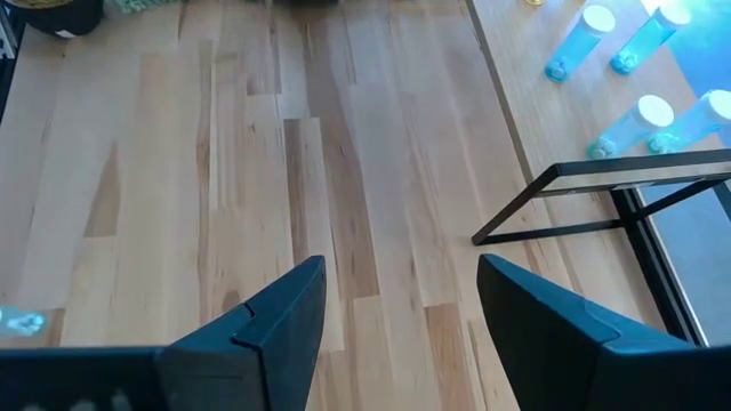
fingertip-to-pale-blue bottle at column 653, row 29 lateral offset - 0.23m right
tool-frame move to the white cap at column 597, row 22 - 0.16m right, 0.09m up and 0.22m forward
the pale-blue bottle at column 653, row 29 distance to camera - 0.31m
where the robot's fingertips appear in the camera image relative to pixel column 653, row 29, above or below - below
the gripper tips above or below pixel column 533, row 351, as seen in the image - above
